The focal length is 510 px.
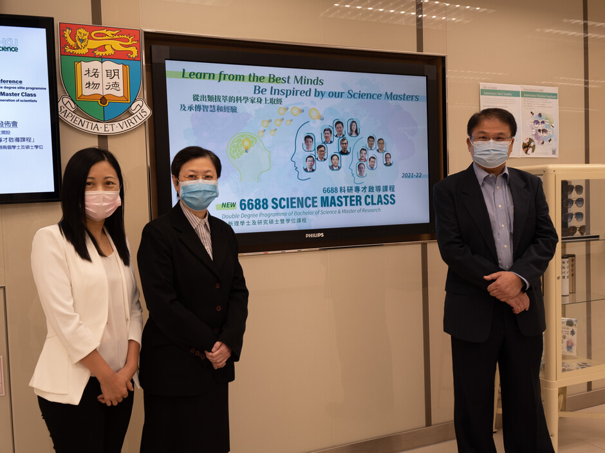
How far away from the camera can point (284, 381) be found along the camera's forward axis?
109 inches

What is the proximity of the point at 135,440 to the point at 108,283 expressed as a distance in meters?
1.06

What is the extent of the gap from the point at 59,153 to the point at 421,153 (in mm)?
1944

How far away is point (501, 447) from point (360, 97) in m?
2.21

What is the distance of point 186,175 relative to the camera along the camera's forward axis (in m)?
1.98

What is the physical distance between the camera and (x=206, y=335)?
1.86 m

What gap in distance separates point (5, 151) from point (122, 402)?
118 centimetres

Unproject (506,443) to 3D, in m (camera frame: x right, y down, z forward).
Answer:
(0.96, 1.01, 2.39)

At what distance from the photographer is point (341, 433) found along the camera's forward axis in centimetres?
289

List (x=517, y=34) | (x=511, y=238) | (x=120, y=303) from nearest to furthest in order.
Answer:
(x=120, y=303)
(x=511, y=238)
(x=517, y=34)

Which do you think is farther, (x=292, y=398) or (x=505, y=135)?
(x=292, y=398)

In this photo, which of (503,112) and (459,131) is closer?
(503,112)

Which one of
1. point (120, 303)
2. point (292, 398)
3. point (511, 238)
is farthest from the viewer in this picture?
point (292, 398)

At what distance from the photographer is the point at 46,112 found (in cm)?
223

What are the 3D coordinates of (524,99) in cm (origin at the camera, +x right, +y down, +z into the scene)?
(142, -82, 328)

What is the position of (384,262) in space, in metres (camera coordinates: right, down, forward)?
(0.48, 0.21, 2.98)

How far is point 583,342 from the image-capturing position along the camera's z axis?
9.87ft

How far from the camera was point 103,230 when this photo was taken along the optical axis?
196 centimetres

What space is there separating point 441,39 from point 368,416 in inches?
89.5

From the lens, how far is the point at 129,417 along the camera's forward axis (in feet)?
6.30

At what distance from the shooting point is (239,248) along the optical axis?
264 centimetres

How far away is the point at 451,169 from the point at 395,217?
0.49 meters

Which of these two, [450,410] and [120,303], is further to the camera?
[450,410]
